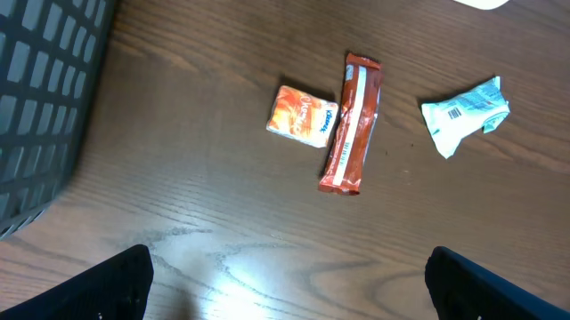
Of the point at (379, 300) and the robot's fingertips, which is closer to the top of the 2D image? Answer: The robot's fingertips.
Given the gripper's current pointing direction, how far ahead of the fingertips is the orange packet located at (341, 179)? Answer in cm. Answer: Approx. 23.3 cm.
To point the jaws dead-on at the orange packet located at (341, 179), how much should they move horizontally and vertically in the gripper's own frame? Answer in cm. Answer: Right 6.5 cm / down 10.1 cm.
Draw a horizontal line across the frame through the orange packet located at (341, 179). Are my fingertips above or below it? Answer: Below.
